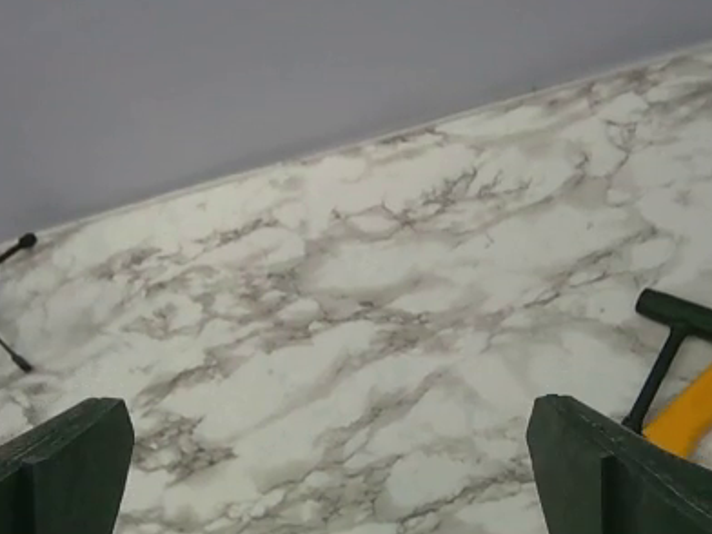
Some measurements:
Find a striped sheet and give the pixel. Striped sheet not visible
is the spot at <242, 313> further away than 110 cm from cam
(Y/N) N
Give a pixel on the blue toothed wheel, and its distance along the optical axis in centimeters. No blue toothed wheel in view
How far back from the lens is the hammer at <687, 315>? About 53 cm
